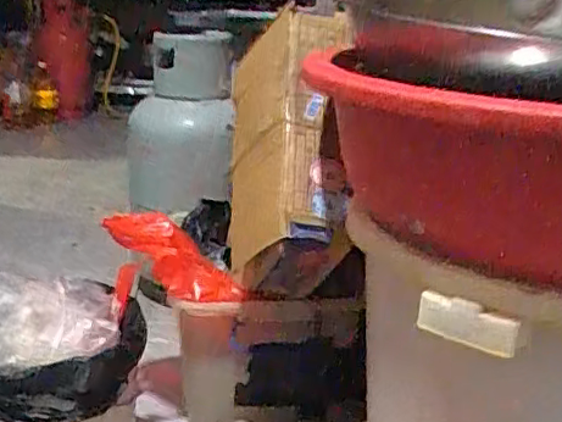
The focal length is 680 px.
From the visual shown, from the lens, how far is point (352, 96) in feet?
2.763

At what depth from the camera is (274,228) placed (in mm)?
1306

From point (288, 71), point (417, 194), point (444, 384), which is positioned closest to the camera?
point (417, 194)

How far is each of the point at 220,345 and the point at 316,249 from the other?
0.430 metres

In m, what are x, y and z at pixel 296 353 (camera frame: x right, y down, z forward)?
(0.029, 0.262, 1.261)

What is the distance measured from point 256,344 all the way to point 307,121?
1.525ft

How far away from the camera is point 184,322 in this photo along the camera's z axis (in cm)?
145.8

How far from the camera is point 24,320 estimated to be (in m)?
1.045

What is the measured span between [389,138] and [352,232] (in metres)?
0.201

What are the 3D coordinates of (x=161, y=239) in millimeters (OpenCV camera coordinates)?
(-219, 53, 1243)

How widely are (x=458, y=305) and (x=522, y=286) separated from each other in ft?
0.223

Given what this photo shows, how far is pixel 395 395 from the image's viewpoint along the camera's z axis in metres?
1.165

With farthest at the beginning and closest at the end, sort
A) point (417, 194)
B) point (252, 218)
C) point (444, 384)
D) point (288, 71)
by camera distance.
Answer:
point (252, 218)
point (288, 71)
point (444, 384)
point (417, 194)

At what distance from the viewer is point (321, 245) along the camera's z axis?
3.475 ft

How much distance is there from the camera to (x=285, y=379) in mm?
1297

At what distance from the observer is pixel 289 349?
1272mm

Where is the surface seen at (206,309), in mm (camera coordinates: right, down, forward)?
(-134, 177, 1225)

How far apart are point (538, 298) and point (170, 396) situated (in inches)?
37.73

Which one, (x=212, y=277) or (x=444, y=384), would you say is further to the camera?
(x=212, y=277)

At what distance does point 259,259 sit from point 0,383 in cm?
46.2

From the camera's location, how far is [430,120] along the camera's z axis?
0.723 m

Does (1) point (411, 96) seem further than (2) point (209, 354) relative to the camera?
No

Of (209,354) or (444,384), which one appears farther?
(209,354)
